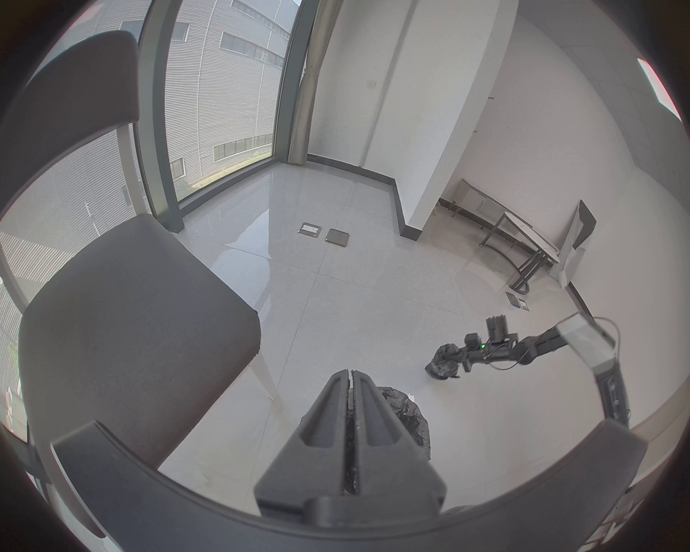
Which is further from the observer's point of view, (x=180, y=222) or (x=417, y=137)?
(x=417, y=137)

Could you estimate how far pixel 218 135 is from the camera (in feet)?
3.065

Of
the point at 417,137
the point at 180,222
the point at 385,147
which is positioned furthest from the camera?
the point at 385,147

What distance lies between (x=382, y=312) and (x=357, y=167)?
196.6 centimetres

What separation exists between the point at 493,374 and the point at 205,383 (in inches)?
42.00

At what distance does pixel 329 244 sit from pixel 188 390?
940mm

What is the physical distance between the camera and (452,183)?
6.450 feet

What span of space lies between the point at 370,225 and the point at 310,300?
781 millimetres

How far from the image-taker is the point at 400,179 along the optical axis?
71.14 inches

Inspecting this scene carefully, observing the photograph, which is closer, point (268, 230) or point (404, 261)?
point (268, 230)

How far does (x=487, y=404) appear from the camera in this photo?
56.7cm

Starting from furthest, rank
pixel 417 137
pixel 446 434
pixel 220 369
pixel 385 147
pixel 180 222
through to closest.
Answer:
1. pixel 385 147
2. pixel 417 137
3. pixel 180 222
4. pixel 446 434
5. pixel 220 369

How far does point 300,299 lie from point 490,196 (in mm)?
2639

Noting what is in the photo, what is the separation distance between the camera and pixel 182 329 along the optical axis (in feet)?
0.445

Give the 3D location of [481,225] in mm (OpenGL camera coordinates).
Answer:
(1946, 730, -2225)

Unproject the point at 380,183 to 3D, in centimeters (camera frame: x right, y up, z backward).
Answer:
(43.0, 112.3, -207.4)

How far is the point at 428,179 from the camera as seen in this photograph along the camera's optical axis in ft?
3.349

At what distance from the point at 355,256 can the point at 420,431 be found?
821 millimetres

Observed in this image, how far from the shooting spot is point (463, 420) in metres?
0.513

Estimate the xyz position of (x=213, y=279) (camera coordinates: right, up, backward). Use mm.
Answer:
(-149, -3, -185)

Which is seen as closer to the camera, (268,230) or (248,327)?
(248,327)

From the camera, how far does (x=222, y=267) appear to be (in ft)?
2.359

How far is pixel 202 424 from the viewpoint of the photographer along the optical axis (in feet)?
1.128
